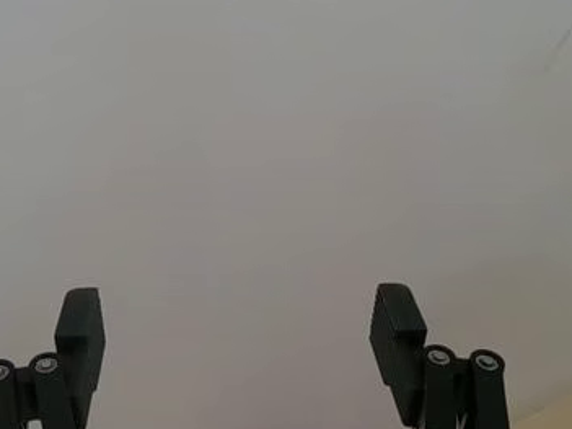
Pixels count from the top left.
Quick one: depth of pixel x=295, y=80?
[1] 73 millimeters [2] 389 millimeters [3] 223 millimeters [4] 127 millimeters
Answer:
[2] 389 millimeters
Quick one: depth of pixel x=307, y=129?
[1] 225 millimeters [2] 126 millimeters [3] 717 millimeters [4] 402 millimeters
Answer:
[4] 402 millimeters
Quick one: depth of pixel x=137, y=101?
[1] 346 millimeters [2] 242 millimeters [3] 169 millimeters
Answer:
[1] 346 millimeters
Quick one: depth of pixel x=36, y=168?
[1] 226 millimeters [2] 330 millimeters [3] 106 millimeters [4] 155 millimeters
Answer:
[2] 330 millimeters
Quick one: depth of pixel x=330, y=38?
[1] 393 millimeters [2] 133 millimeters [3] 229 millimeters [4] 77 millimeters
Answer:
[1] 393 millimeters
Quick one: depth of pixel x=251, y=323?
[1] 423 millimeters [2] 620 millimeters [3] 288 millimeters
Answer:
[1] 423 millimeters
